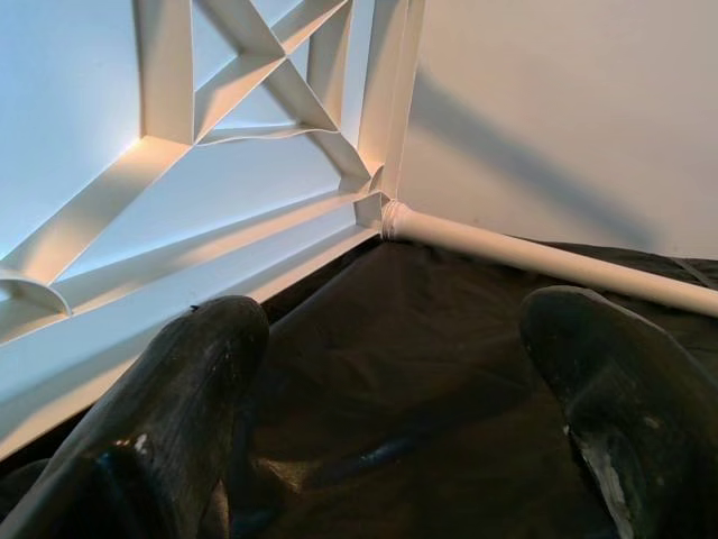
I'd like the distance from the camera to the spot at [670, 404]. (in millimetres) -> Depth: 60 millimetres.
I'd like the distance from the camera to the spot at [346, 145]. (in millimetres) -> Depth: 401 millimetres.
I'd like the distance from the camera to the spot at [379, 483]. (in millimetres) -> Depth: 211 millimetres.
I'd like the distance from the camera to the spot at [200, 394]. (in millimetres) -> Depth: 68 millimetres.
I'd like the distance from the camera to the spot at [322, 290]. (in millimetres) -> Depth: 400 millimetres.
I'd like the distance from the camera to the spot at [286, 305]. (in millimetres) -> Depth: 370 millimetres.
